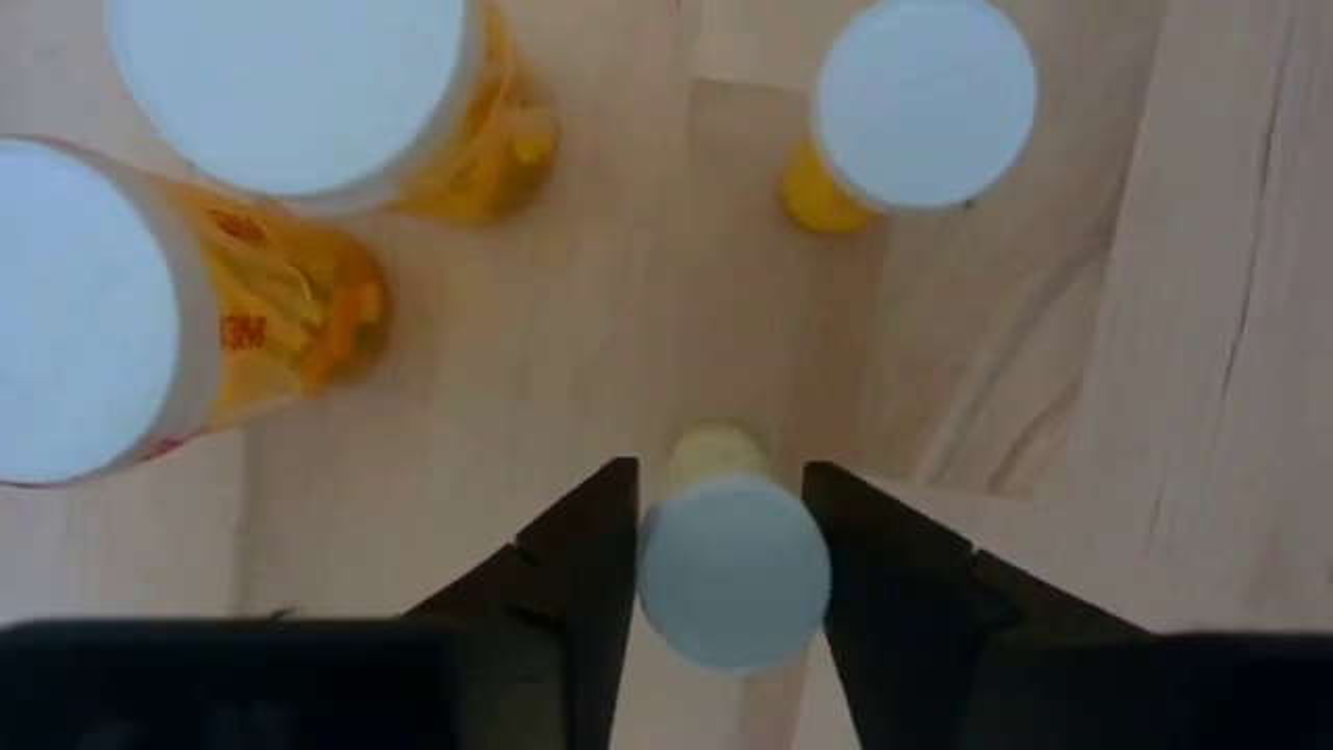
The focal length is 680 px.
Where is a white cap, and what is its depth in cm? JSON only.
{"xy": [927, 76], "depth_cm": 7.9}
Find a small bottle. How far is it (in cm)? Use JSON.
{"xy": [348, 105], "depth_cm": 8.1}
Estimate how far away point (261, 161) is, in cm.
8.2
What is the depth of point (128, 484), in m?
0.16
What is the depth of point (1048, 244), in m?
0.14
